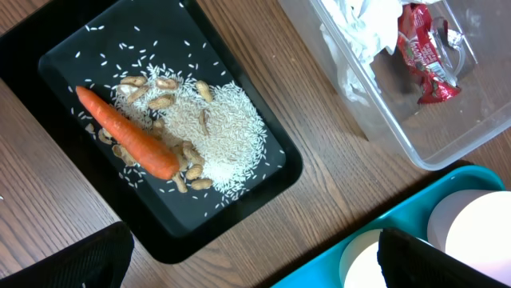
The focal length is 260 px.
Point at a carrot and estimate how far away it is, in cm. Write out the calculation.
Pixel: (148, 150)
Endpoints: (85, 88), (172, 175)
Size in pixels = sqrt((172 - 85)^2 + (175 - 88)^2) = 123 px
Real size ≈ 12.9 cm
Distance = focal length * real size / size in pixels = 260 * 12.9 / 123 = 27.3 cm
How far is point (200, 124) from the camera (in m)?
0.286
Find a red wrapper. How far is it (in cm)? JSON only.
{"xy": [416, 46], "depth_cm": 25.5}
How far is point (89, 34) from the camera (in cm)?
26.9
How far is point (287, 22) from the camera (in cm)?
28.5
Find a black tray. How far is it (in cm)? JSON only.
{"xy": [171, 241], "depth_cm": 30.1}
